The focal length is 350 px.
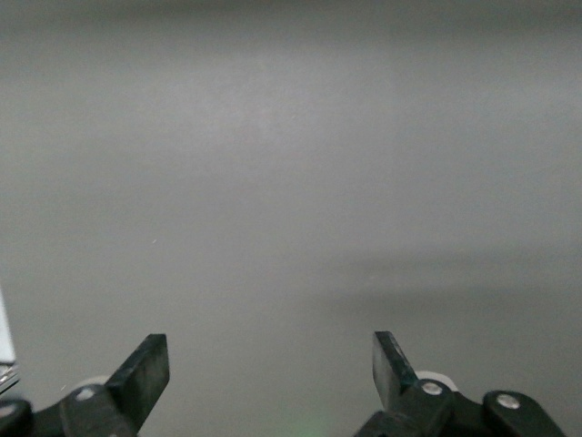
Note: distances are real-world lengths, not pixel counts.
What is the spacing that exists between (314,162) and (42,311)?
60.4cm

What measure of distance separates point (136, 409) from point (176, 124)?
0.56 metres

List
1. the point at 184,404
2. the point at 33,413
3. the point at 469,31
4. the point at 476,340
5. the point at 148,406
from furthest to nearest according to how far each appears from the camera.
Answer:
the point at 184,404
the point at 476,340
the point at 469,31
the point at 148,406
the point at 33,413

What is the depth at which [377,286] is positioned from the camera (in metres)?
0.62

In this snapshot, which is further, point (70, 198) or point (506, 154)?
point (70, 198)

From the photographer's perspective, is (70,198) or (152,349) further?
(70,198)

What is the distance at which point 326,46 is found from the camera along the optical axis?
22.40 inches

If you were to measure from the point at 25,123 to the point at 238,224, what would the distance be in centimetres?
42.9

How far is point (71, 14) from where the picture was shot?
1.954ft

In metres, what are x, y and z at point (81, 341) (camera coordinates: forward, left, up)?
(0.689, 0.419, -0.235)

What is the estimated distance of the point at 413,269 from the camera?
0.61 metres

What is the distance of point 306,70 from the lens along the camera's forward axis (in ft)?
1.89

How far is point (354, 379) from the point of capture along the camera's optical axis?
65.1cm

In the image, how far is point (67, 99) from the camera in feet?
2.03

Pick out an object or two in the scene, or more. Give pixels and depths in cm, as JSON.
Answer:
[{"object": "table", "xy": [271, 364], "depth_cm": 66.2}]

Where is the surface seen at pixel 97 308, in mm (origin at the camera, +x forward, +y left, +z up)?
(674, 378, -165)

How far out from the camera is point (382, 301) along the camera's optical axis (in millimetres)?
625

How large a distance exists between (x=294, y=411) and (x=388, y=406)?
0.63 m
